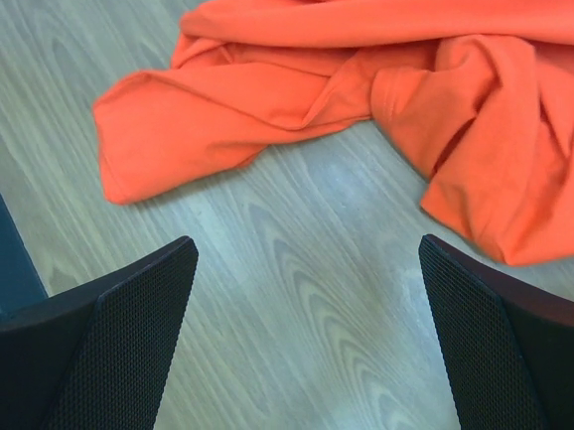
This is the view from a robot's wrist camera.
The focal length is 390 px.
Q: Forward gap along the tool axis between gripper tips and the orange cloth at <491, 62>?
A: The axial distance from the jaws to the orange cloth at <491, 62> is 0.154 m.
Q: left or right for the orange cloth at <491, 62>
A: To center on the orange cloth at <491, 62>, the arm must translate right.
